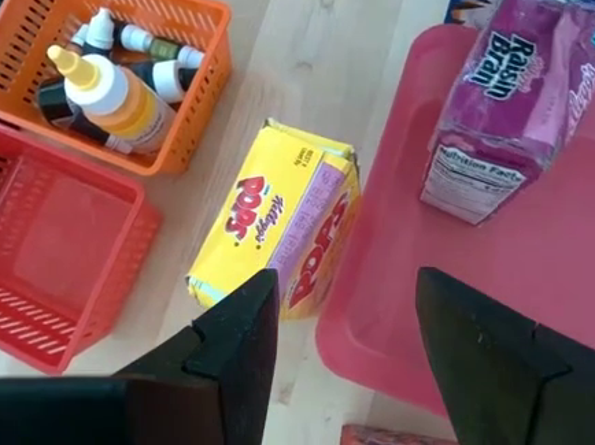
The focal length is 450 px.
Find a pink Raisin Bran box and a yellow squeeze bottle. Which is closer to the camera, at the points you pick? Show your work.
Pink Raisin Bran box: at (527, 82), depth ≈ 16.3 cm
Yellow squeeze bottle: at (122, 106), depth ≈ 22.8 cm
Compare the depths: 16.3 < 22.8
Closer to the camera: pink Raisin Bran box
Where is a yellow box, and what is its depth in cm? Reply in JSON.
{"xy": [287, 215], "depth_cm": 15.9}
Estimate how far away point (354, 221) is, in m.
0.235
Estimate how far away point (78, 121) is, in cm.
28.0
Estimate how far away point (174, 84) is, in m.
0.286
